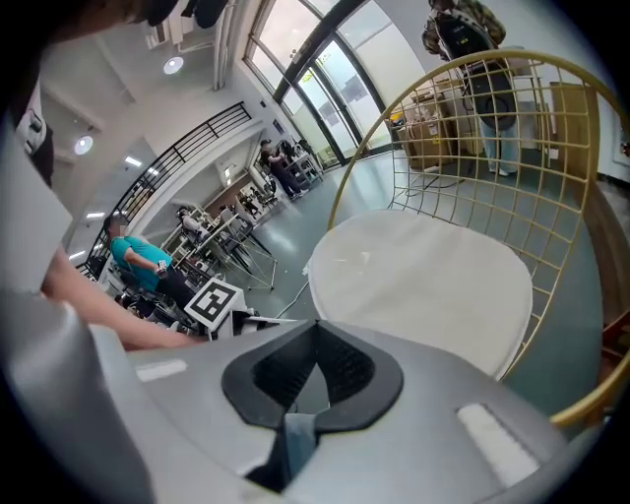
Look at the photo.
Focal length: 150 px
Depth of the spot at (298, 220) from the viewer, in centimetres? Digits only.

220.5

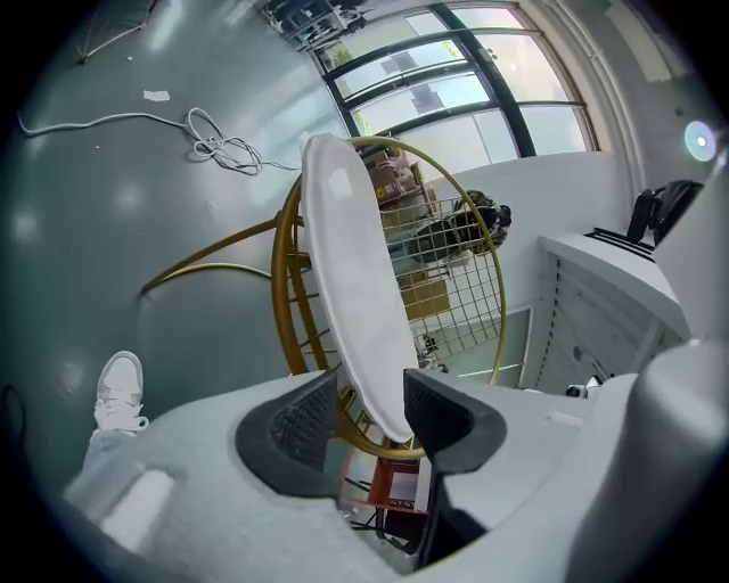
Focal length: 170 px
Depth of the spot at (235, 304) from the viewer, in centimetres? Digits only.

43.8

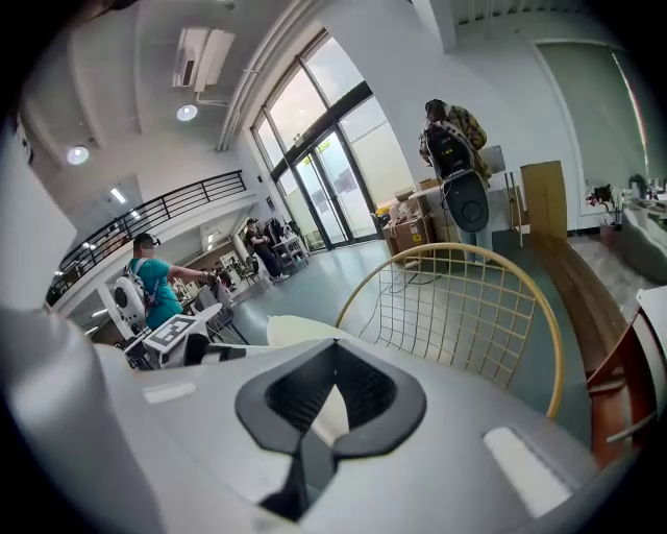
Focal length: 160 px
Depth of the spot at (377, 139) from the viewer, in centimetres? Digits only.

213.9

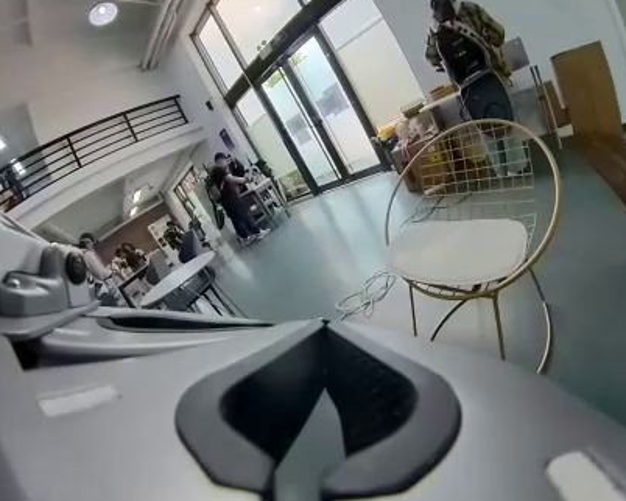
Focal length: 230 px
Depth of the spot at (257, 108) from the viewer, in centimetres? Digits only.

386.0

